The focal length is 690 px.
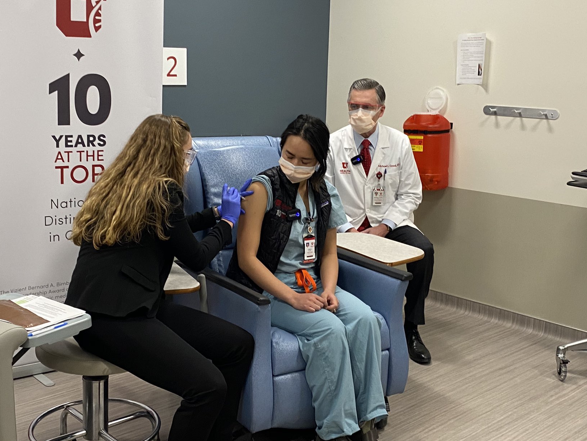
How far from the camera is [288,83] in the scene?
435 cm

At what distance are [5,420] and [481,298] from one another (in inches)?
112

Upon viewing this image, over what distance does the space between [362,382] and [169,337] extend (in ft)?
2.48

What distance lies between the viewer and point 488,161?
3835 millimetres

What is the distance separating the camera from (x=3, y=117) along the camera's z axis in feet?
8.78

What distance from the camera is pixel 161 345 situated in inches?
78.9

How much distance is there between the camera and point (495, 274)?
12.7 ft

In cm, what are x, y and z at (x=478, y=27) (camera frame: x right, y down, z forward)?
(99, -103, 377)

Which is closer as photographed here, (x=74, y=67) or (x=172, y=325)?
(x=172, y=325)

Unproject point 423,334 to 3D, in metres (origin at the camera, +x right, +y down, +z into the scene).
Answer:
(0.68, 0.60, 3.66)

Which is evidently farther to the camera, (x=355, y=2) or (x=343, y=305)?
(x=355, y=2)

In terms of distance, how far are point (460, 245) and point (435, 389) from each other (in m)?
1.23

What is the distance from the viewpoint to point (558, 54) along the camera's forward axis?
11.4 ft

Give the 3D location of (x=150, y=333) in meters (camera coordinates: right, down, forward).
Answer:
(-0.42, 0.33, 2.03)

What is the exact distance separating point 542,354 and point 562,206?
745 mm

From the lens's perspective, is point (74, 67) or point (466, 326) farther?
point (466, 326)

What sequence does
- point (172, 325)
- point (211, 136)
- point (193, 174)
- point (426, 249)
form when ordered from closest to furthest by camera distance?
point (172, 325) < point (193, 174) < point (426, 249) < point (211, 136)

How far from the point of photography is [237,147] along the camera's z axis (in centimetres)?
282

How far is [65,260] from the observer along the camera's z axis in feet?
9.77

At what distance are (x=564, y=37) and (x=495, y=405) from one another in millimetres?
1818

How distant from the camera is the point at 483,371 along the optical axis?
3216 mm

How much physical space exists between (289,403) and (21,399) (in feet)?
3.79

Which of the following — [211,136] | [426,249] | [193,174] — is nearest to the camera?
[193,174]
